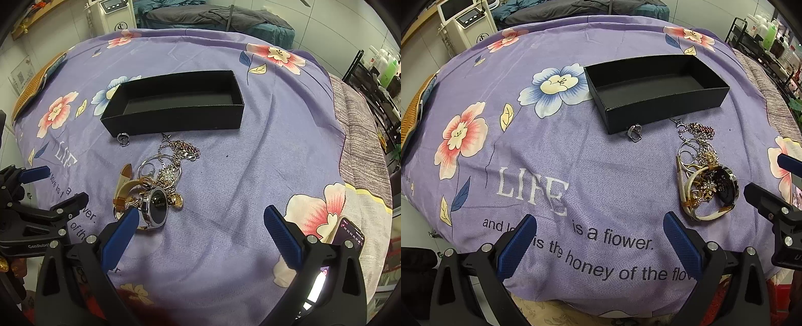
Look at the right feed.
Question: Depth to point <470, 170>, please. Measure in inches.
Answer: 6.6 inches or so.

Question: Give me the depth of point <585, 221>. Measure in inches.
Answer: Maybe 5.4 inches.

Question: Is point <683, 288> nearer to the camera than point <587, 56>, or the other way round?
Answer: That would be point <683, 288>.

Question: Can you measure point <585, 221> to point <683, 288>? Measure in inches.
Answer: I'd say 4.7 inches.

